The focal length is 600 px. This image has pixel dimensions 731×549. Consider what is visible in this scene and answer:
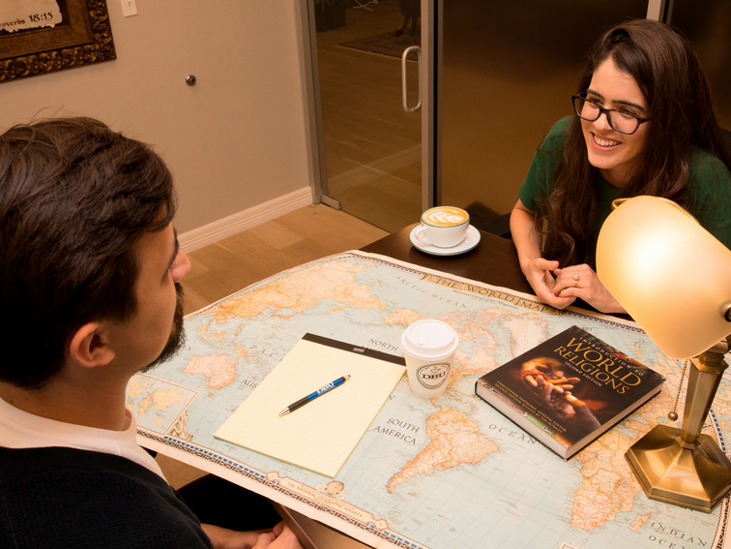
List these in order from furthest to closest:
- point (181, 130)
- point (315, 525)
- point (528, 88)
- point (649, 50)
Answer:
point (181, 130), point (528, 88), point (649, 50), point (315, 525)

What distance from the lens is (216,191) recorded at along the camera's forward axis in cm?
323

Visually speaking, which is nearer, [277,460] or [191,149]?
[277,460]

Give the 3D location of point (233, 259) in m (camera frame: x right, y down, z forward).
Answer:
(-0.70, -0.08, 3.16)

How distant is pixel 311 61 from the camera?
10.7 feet

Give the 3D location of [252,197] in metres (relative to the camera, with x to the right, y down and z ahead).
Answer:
(-0.65, -0.44, 3.42)

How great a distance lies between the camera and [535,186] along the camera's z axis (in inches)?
65.4

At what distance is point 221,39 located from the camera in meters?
2.97

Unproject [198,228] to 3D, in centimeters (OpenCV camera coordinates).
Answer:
(-91, -25, 323)

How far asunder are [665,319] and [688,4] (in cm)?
162

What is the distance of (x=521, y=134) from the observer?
8.00 feet

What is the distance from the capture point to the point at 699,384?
0.81 m

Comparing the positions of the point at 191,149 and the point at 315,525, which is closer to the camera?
the point at 315,525

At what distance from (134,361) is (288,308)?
53 centimetres

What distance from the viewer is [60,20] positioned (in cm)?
244

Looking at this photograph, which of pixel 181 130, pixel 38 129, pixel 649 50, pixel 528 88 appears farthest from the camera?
pixel 181 130

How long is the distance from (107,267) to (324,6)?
8.95 ft

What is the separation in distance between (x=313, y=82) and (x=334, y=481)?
2802 mm

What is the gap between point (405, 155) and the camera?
9.98 feet

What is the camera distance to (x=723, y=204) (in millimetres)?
1335

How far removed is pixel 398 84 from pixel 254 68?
0.81 metres

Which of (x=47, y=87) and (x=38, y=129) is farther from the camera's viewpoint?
(x=47, y=87)

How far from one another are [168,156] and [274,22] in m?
0.90
